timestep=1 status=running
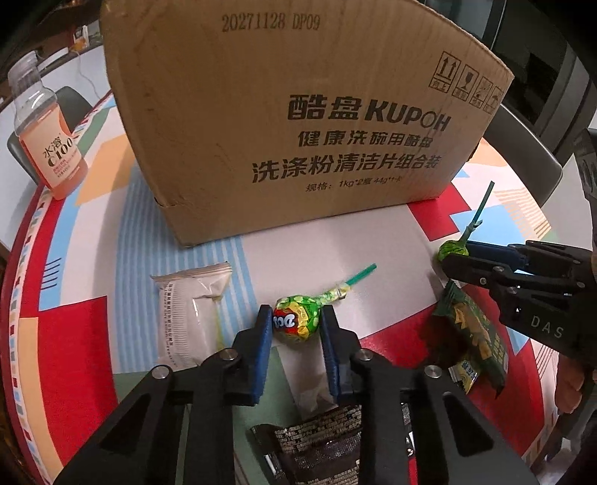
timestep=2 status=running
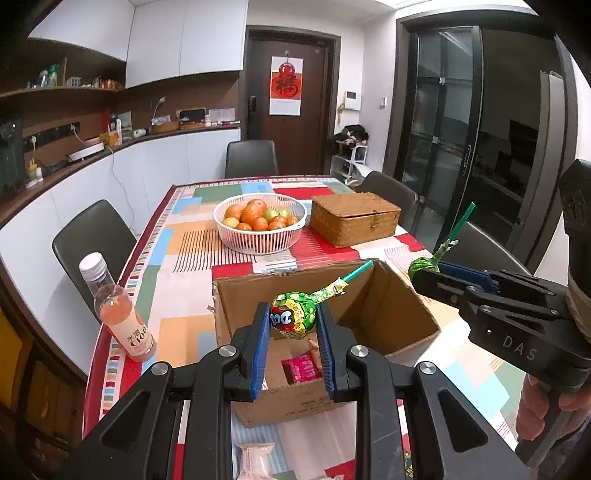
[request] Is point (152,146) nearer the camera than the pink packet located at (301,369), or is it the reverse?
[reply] The pink packet located at (301,369).
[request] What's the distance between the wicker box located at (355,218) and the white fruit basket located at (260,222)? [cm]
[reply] Approx. 24.3 cm.
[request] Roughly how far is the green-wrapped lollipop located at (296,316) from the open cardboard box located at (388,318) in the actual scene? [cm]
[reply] Approx. 25.3 cm.
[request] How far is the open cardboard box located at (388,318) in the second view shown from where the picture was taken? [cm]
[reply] Approx. 30.6 cm.
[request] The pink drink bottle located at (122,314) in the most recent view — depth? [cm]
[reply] Approx. 24.4 cm.
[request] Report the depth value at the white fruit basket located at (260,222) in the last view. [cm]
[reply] Approx. 55.1 cm.
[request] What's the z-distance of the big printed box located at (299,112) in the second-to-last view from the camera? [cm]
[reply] Approx. 8.1 cm.
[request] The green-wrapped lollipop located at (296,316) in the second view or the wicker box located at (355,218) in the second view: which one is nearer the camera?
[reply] The green-wrapped lollipop.
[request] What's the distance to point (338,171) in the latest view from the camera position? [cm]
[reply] Approx. 229.1 cm.
